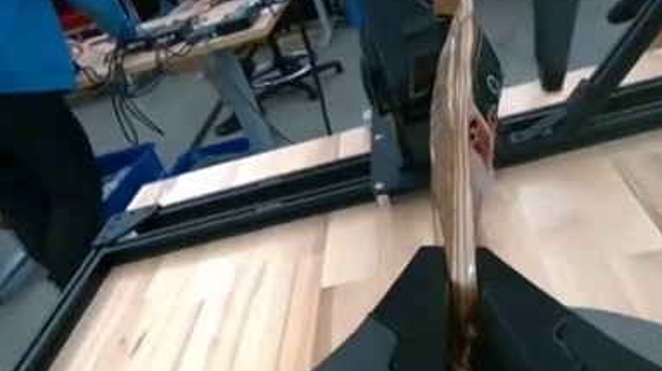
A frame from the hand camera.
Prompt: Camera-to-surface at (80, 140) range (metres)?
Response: 1.770 meters

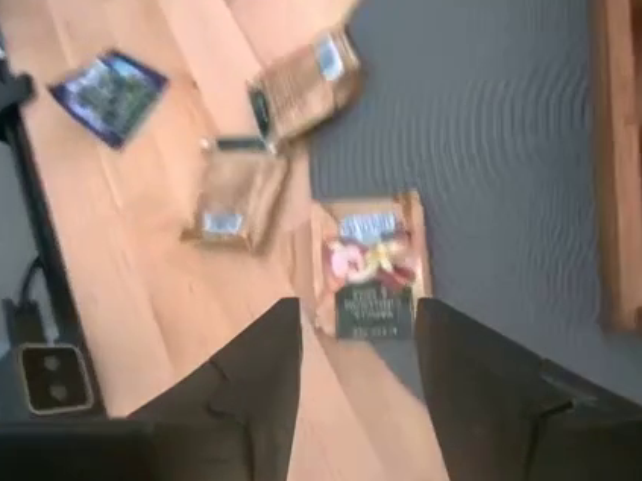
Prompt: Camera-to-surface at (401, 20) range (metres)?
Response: 0.295 meters

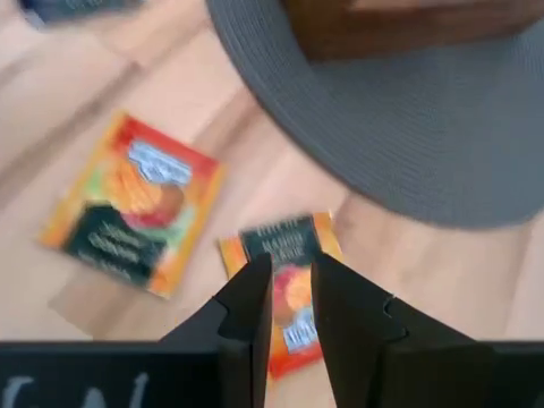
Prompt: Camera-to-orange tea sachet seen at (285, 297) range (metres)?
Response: 0.192 meters

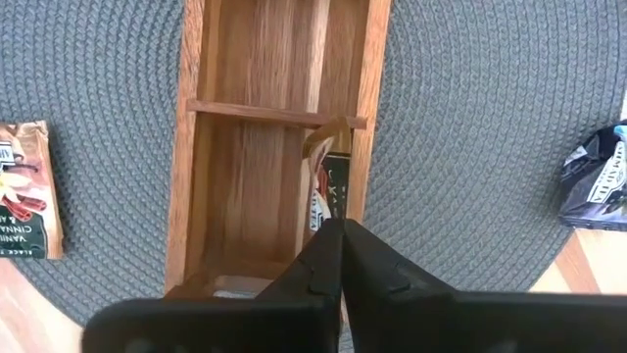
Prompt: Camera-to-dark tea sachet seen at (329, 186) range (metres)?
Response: 0.125 meters

